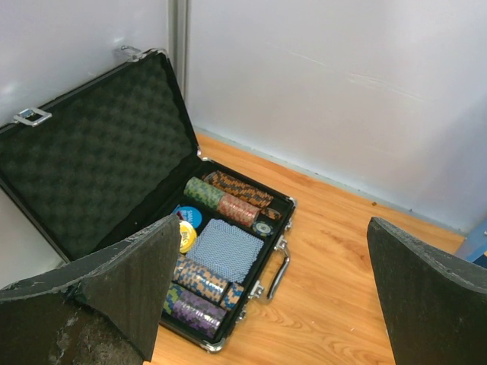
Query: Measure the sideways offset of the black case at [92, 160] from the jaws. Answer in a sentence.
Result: Centering the tool tip on the black case at [92, 160] calls for a sideways translation of 25.1 centimetres left.
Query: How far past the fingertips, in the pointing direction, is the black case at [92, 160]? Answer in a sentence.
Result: Along the gripper's pointing direction, the black case at [92, 160] lies ahead of the fingertips by 22.6 centimetres.
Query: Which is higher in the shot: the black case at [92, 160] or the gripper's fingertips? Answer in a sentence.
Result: In the shot, the black case at [92, 160] appears higher than the gripper's fingertips.
